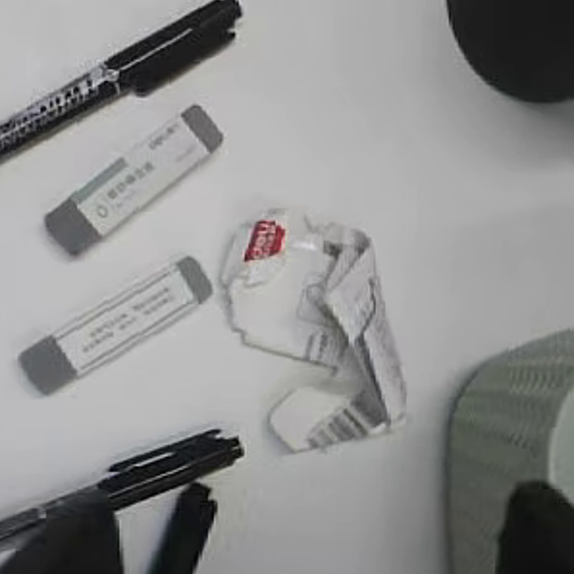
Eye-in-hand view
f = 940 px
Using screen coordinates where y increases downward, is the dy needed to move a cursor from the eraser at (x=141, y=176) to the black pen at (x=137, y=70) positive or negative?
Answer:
negative
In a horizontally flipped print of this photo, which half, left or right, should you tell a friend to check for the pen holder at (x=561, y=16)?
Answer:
left
